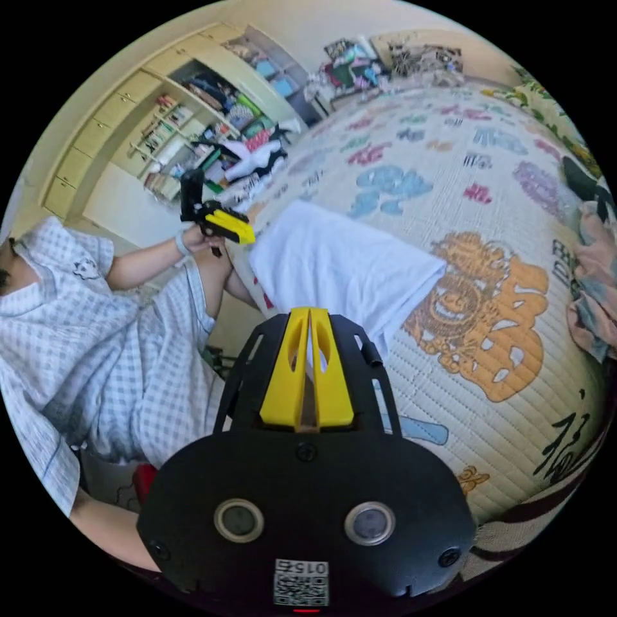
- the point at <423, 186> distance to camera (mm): 183
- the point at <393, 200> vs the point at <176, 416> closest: point at <176, 416>
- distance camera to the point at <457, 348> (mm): 118
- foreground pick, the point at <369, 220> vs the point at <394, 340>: point at <394, 340>
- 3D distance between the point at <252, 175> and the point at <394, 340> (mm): 698
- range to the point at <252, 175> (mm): 521
